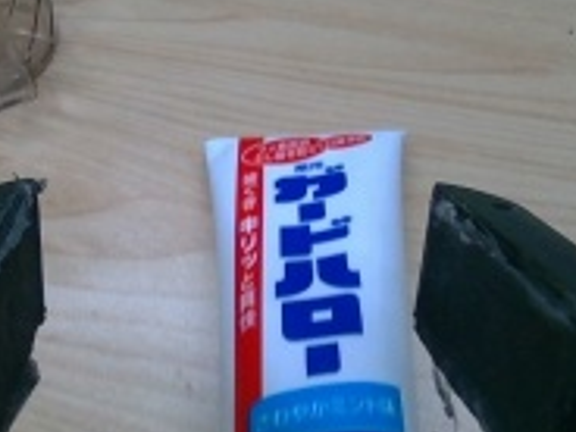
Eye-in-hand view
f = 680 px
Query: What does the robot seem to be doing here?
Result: Reaching to grasp the toothpaste tube
Query: Looking at this photo, what's the depth of the tube at (314,349) in millimetres?
Result: Approx. 146 millimetres.
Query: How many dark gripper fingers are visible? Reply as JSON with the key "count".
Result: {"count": 2}
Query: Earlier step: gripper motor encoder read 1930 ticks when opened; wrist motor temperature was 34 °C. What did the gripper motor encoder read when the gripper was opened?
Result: The gripper motor encoder read 1930 ticks.
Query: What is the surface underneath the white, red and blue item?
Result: A light wooden surface
Query: What's the difference between how far point (92,51) is and how far point (380,148) is from the camera in millimetres?
Result: Approx. 55 millimetres.
